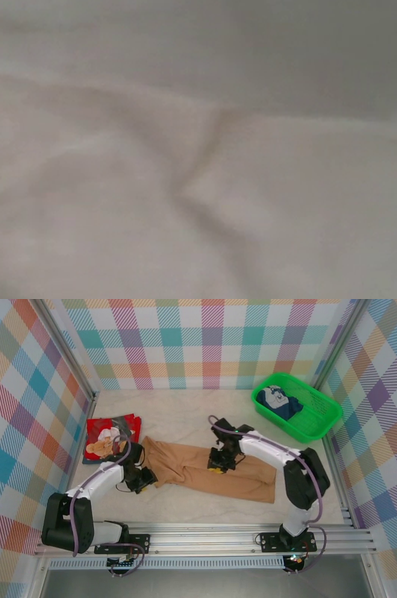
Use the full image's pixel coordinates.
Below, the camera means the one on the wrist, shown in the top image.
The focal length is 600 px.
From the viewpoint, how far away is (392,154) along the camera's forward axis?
13.9 cm

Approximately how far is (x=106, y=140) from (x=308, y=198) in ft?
0.171

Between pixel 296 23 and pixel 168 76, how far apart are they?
0.101ft

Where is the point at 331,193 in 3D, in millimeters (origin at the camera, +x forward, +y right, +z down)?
(147, 30, 11)

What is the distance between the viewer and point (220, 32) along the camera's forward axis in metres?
0.136

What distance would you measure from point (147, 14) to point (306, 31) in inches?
1.37

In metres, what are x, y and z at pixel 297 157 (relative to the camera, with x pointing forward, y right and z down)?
(0.145, 0.022, 0.002)

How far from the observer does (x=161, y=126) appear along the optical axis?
15.0cm

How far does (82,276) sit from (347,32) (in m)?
0.103

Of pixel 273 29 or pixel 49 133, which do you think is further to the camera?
pixel 49 133

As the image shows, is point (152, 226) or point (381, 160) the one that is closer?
point (381, 160)

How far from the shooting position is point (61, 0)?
141 millimetres

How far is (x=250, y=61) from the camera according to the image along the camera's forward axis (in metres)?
0.137

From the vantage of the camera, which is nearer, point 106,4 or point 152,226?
point 106,4

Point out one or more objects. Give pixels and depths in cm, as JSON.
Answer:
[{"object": "tan cloth", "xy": [191, 144], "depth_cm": 15.0}]

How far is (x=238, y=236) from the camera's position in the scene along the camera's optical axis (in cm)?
15.8

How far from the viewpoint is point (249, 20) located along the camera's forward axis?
0.133 m

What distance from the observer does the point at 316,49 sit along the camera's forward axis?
13.3 cm
